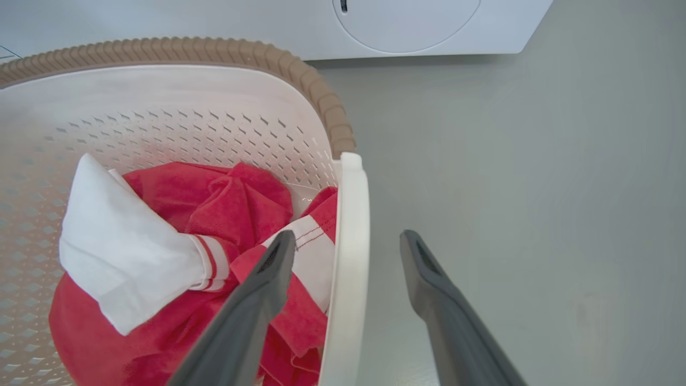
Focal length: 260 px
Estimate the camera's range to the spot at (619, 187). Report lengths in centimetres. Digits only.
23.7

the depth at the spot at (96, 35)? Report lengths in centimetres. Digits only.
24.7

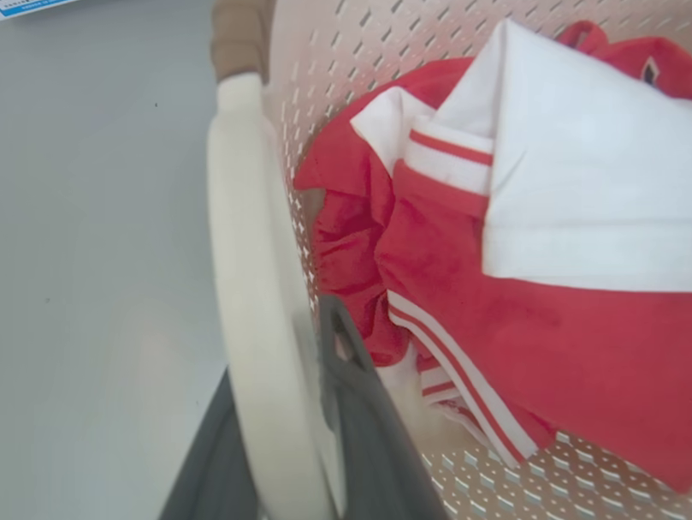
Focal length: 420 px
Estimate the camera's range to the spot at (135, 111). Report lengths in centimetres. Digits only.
32.9

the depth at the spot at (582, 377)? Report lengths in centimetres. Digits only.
13.5

